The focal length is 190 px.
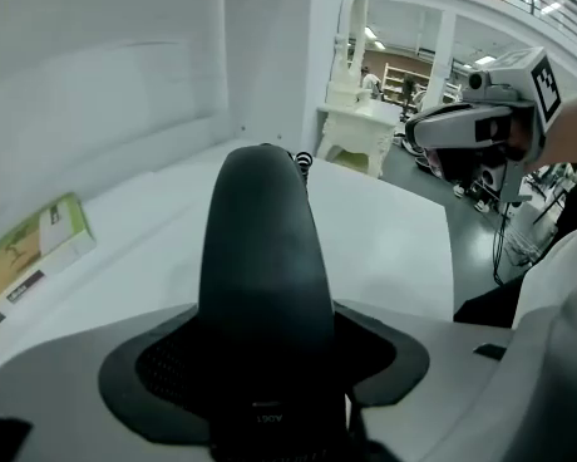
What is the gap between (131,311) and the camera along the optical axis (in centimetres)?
15.2

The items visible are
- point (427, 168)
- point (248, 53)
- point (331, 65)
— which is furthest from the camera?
point (427, 168)

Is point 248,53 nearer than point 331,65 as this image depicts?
Yes

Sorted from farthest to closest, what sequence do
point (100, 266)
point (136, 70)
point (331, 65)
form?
point (331, 65), point (136, 70), point (100, 266)

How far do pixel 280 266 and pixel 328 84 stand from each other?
1.247 metres

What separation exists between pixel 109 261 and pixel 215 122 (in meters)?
0.418

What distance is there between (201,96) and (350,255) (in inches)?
19.19

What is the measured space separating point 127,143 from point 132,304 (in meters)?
0.315

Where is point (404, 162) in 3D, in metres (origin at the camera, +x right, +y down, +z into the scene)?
(1.588, -0.882, 2.295)

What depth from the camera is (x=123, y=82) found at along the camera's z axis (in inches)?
8.23

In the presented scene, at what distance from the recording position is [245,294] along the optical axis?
8.8 cm

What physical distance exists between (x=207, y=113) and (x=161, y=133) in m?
0.152

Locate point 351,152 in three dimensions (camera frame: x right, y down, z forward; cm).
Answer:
(38.8, -46.1, 106.2)

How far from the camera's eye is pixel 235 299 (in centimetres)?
8.8

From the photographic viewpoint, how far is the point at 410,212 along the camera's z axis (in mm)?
328

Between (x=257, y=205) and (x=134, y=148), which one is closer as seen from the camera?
(x=257, y=205)

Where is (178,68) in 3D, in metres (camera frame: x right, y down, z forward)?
(-0.234, -0.358, 0.285)

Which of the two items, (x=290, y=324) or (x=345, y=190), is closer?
(x=290, y=324)

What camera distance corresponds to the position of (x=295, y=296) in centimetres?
9.3

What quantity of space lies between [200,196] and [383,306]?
0.308 metres

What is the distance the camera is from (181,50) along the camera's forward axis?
0.868 ft

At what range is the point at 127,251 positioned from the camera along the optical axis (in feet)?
0.644

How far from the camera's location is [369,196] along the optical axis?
1.145ft
